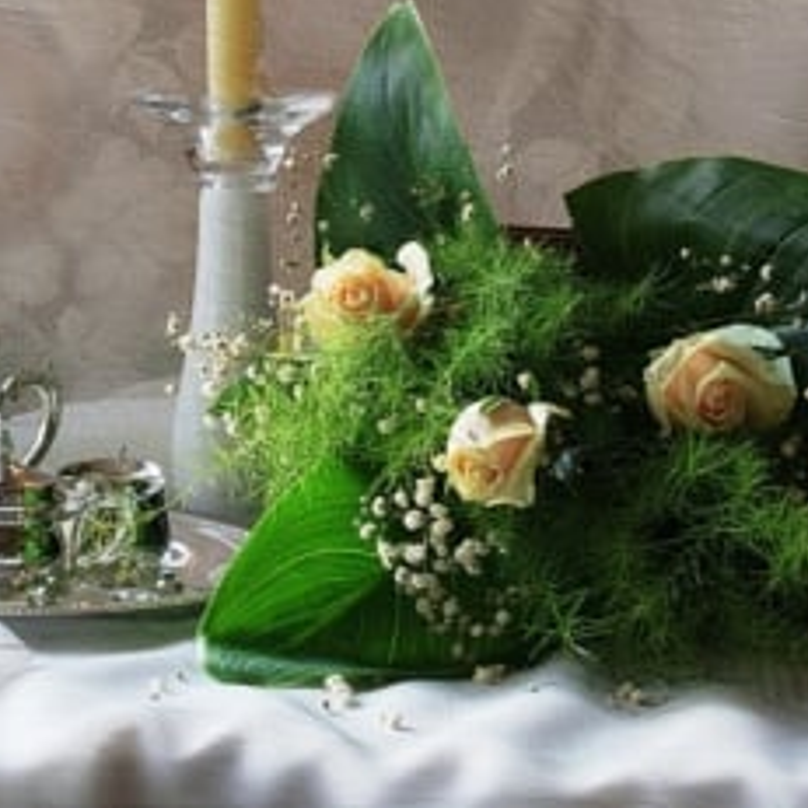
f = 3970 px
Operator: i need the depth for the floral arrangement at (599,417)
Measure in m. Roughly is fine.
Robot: 1.63 m.
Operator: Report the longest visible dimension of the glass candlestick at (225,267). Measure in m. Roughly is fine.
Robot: 0.18 m.
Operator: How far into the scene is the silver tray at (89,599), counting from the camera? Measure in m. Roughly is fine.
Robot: 1.64 m.
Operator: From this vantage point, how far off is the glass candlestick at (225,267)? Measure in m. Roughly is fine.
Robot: 1.77 m.
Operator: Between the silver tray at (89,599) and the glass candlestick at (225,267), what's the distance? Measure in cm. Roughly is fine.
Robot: 20 cm.
